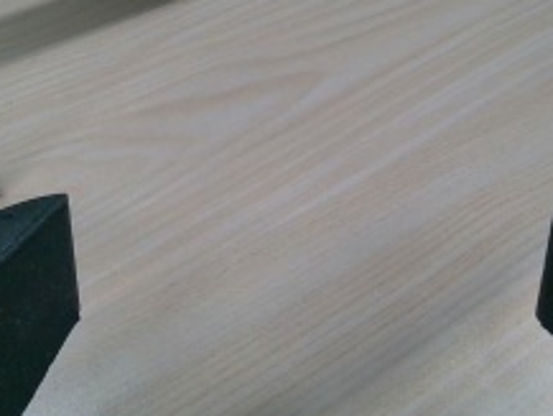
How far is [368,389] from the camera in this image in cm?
14.4

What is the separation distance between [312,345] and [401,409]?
0.027 meters

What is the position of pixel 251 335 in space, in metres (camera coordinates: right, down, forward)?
(-0.007, 0.034, 0.152)

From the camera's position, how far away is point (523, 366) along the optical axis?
147 mm

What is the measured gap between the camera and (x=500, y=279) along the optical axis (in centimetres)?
16.2

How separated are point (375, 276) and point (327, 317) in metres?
0.020

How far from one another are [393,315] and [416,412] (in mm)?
27

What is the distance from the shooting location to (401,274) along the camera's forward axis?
0.543 ft

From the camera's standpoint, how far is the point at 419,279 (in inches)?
6.47

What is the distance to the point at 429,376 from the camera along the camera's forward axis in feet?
0.479

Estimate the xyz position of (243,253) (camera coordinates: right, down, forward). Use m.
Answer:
(-0.010, 0.014, 0.169)

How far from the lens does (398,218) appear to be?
17.7cm

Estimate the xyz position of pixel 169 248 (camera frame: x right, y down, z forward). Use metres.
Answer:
(-0.033, 0.012, 0.171)

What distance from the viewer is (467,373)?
0.145m

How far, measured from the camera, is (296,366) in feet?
0.486
